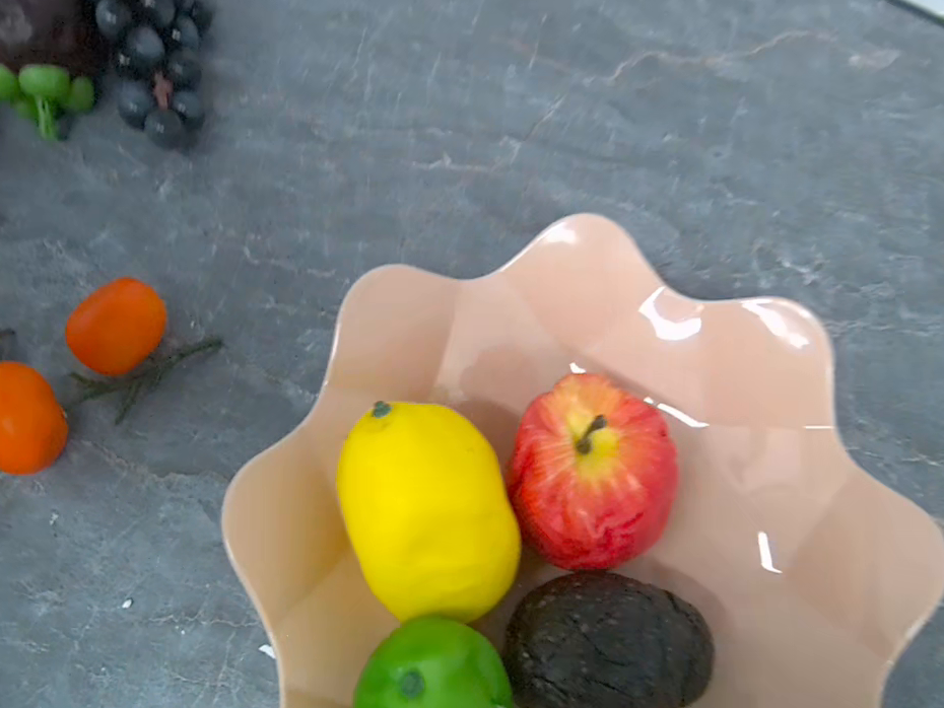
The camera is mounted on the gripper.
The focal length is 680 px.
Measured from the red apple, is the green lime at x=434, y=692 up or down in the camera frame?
down

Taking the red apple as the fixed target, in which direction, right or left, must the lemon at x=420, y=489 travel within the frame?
right

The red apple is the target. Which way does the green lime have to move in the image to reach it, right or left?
right

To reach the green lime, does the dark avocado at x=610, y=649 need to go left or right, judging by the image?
left

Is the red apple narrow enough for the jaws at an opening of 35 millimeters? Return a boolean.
False

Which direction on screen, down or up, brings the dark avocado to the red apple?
up

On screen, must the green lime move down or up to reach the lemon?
up

